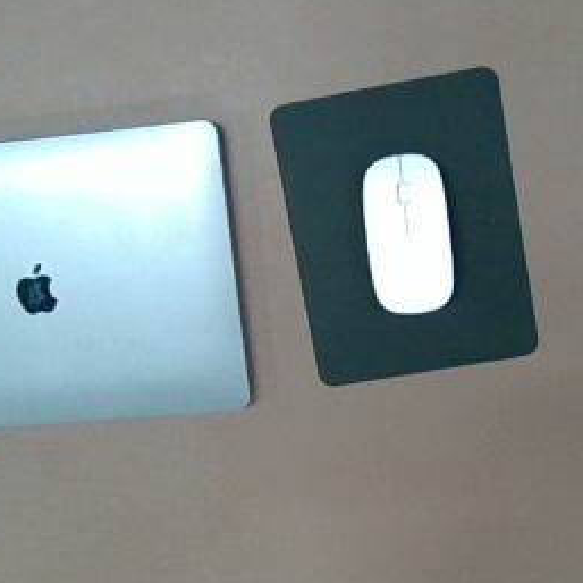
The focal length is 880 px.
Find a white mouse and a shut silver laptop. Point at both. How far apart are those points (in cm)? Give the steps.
White mouse: pixel (411, 232), depth ≈ 62.1 cm
Shut silver laptop: pixel (37, 282), depth ≈ 65.2 cm
Gap across the image ≈ 27.9 cm
Depth gap = 65.2 − 62.1 = 3.1 cm
Total distance = √(gap across the image² + depth gap²) = √(27.9² + 3.1²) = 28.1 cm
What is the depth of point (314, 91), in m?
0.625
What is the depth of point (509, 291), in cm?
64.1
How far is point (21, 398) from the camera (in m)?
0.670
